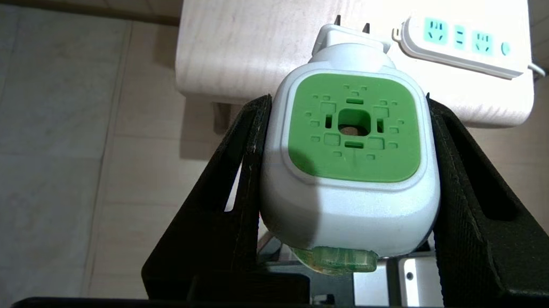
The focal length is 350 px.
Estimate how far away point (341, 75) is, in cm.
11.3
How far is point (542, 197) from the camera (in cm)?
129.8
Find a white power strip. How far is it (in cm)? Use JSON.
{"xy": [476, 47], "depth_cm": 43.4}
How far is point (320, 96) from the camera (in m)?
0.107
